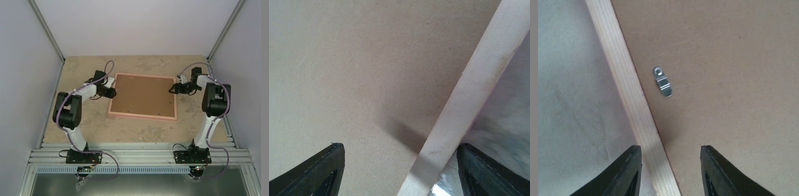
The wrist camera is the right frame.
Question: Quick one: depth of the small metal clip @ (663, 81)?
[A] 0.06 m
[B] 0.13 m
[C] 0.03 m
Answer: [B] 0.13 m

